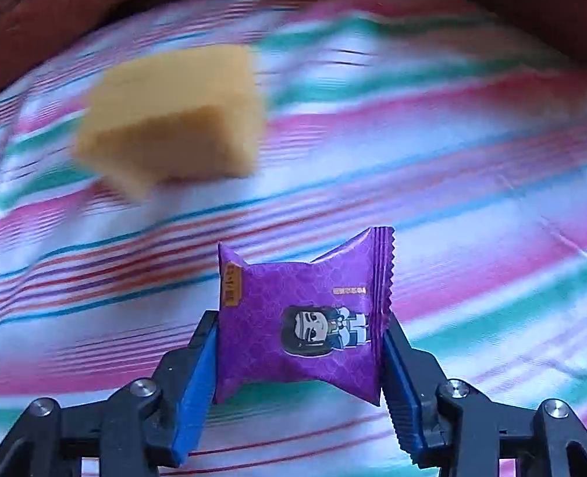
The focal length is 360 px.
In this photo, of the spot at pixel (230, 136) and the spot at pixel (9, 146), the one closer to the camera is the spot at pixel (230, 136).
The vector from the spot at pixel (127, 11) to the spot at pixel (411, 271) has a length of 283 mm.
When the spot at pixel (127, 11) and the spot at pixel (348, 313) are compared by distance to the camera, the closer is the spot at pixel (348, 313).
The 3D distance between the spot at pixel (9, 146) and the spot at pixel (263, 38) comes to 193 mm.
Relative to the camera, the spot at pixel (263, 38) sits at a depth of 189 mm.
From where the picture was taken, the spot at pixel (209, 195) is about 157 mm away.
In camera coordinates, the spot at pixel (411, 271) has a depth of 137 mm.
